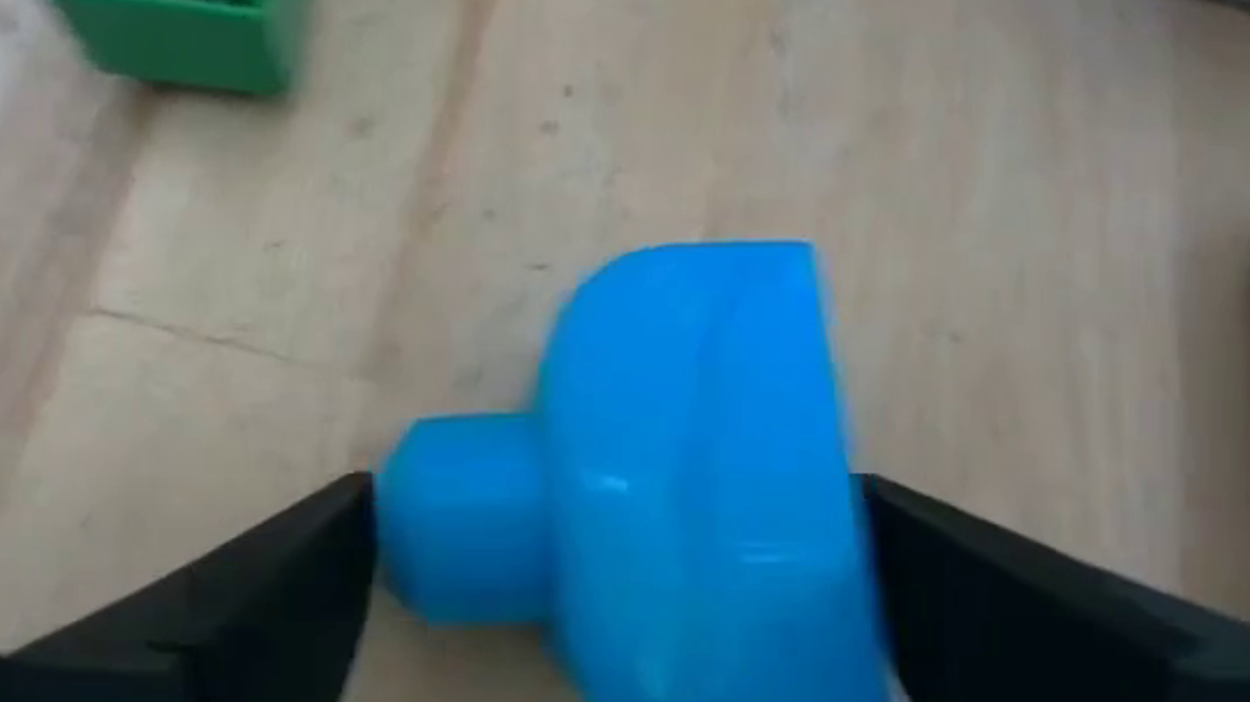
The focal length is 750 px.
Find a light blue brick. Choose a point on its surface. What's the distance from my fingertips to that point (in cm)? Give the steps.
Where the fingertips would meet: at (614, 504), depth ≈ 10.9 cm
Light blue brick: at (689, 499), depth ≈ 8.2 cm
Ahead = object depth − fingertip depth = 8.2 − 10.9 = -2.7 cm
Right of the fingertips ≈ 0.6 cm
Down from the fingertips ≈ -0.5 cm
Straight-line distance = √(ahead² + right² + down²) = √((-2.7)² + 0.6² + (-0.5)²) = 2.8 cm
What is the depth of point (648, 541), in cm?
8.1
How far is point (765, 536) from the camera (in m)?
0.081
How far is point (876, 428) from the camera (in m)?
0.125
